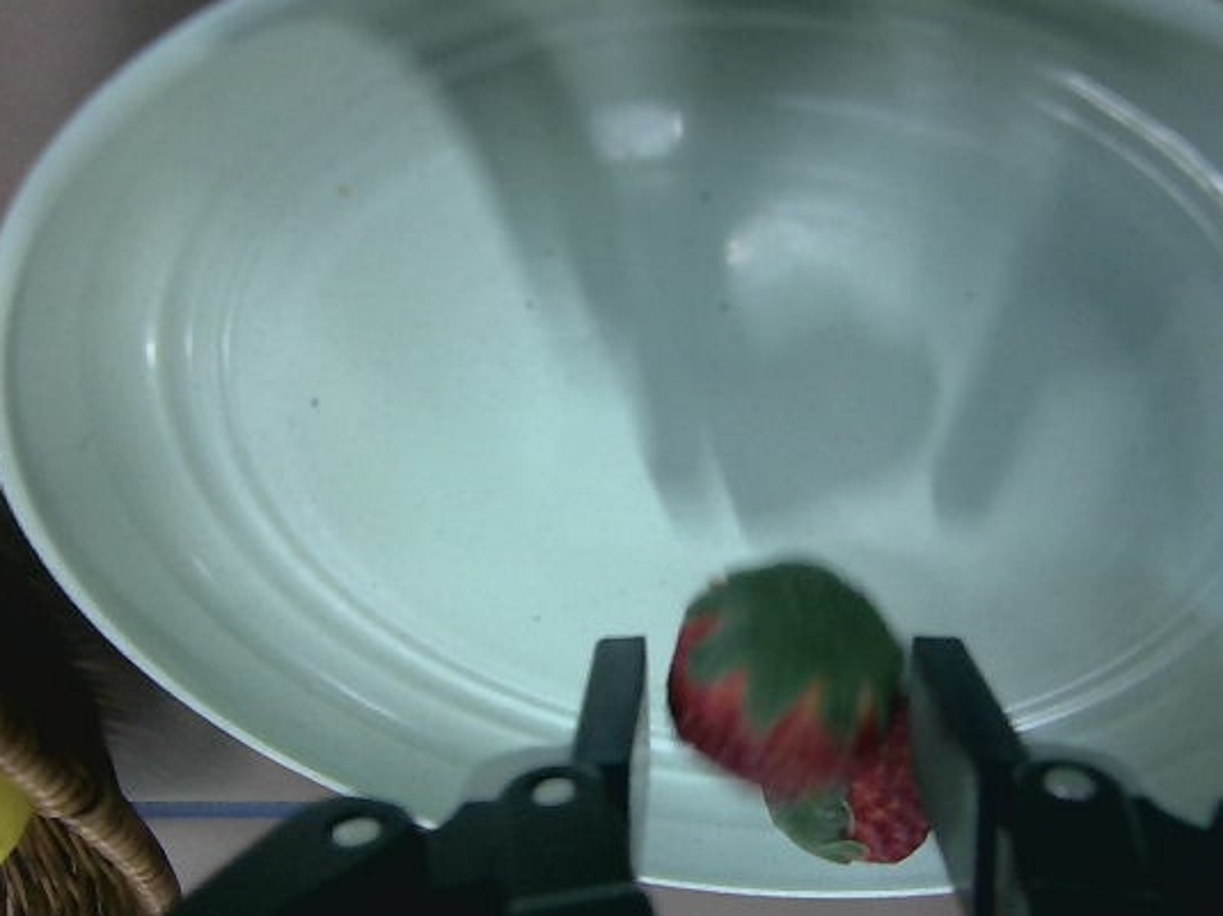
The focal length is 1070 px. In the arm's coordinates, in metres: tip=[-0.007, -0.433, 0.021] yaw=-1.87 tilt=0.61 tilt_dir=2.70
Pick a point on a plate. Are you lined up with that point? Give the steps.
Plate: pixel (541, 264)
Spot straight below the gripper: (790, 565)
Gap right in the image ≈ -0.033 m
Gap up in the image ≈ 0.061 m
Image right, in the arm's axes = (cos(yaw), sin(yaw)) = (cos(-1.87), sin(-1.87)) = (-0.295, -0.956)
Image up, in the arm's axes = (-sin(yaw), cos(yaw)) = (0.956, -0.295)
Move = gap right × image right + gap up × image up = -0.033 × (-0.295, -0.956) + 0.061 × (0.956, -0.295) = (0.068, 0.014) m
Target = tip + move = (-0.007, -0.433) + (0.068, 0.014) = (0.061, -0.419) m
Length of the move = √(0.068² + 0.014²) = 0.069 m
Lined up (within 0.02 m)? 0.069 ≥ 0.02, so no
